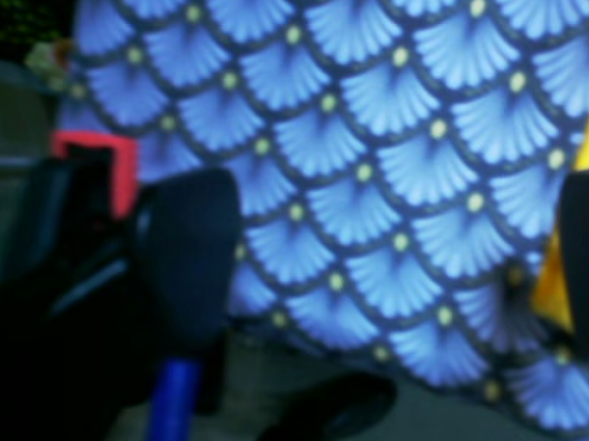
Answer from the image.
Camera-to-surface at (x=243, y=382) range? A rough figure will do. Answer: 1135 mm
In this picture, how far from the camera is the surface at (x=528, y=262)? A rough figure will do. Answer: 136 mm
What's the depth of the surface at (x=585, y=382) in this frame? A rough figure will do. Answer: 130 mm
